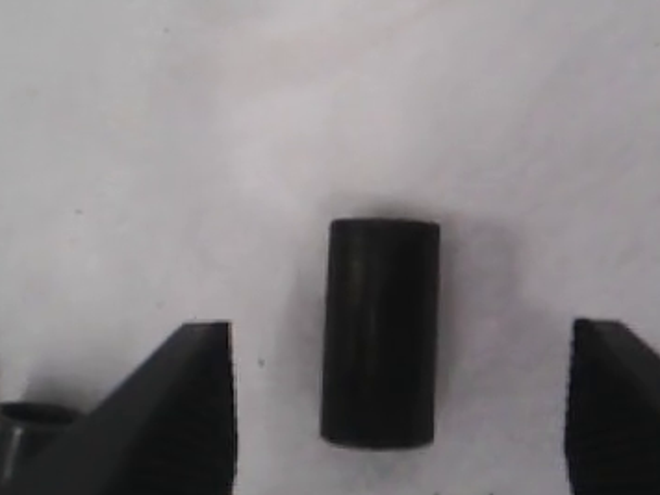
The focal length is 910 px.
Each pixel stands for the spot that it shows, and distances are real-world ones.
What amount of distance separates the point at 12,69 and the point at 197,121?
0.032m

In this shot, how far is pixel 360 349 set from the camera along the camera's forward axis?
0.135 metres

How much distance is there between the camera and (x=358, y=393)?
0.135 meters

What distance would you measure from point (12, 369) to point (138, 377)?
0.058 meters

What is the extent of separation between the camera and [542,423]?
0.471ft

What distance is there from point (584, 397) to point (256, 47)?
0.249 feet

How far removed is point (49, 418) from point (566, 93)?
0.095 m

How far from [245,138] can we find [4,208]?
0.041 meters

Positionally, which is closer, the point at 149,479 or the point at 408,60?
the point at 149,479

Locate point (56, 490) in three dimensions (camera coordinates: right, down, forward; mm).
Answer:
(-23, 20, 83)

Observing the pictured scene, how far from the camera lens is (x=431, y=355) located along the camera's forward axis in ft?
0.453

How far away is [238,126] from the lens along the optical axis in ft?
0.488

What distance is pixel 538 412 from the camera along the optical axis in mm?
144

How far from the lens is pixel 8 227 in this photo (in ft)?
0.502

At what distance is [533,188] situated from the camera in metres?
0.143

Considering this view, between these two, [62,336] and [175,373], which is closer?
[175,373]

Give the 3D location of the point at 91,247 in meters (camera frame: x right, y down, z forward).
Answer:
(-0.038, 0.000, 0.152)

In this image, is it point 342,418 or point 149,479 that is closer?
point 149,479

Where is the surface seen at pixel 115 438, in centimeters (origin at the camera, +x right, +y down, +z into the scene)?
(-2.0, 1.8, 9.1)

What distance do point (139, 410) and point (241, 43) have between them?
0.238ft

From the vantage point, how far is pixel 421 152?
14.5 cm
